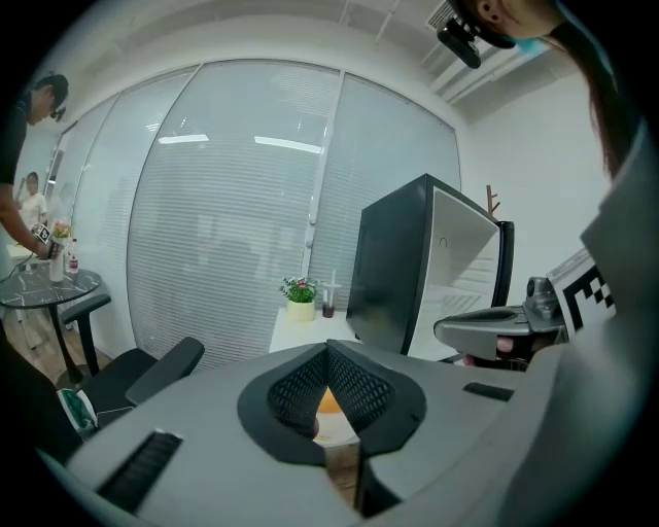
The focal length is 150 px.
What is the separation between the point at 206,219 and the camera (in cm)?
62.5

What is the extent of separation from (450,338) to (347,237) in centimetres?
68.6

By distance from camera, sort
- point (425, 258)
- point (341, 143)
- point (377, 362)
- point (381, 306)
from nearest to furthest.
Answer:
point (377, 362) < point (425, 258) < point (381, 306) < point (341, 143)

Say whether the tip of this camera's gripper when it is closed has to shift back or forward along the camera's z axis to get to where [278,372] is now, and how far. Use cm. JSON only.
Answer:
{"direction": "back", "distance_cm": 4.9}

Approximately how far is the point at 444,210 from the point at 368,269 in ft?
0.947

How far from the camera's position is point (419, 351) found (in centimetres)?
35.4

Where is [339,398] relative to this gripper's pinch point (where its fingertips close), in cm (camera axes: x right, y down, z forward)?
(-0.1, 3.3, -3.0)

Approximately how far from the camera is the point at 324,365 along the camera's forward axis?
0.095 meters

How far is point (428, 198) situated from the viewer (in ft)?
0.913

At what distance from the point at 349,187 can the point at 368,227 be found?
0.355m

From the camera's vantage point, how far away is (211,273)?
65.1cm

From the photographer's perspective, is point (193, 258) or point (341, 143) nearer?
point (193, 258)

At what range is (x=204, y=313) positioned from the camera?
2.138 ft

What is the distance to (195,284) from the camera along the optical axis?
2.078ft

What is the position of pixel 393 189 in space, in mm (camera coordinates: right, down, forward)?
(376, -425, 815)

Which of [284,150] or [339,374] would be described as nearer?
[339,374]

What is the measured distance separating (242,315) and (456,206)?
3.094 ft

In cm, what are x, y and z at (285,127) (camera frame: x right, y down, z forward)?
(-23.0, -72.7, 65.7)

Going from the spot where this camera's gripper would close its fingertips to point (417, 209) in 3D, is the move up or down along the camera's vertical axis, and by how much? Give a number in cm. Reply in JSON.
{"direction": "up", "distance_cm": 16.9}

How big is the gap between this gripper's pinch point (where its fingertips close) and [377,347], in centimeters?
34.0

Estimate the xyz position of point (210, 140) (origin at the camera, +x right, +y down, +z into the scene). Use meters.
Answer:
(-0.630, -0.654, 0.576)

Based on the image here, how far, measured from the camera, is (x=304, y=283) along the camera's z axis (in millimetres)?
611

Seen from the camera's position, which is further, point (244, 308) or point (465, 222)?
point (244, 308)

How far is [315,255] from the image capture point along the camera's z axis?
752mm

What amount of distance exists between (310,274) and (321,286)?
0.319 ft

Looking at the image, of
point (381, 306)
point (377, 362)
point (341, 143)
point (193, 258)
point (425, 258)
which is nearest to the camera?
point (377, 362)

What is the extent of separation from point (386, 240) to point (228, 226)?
2.264ft
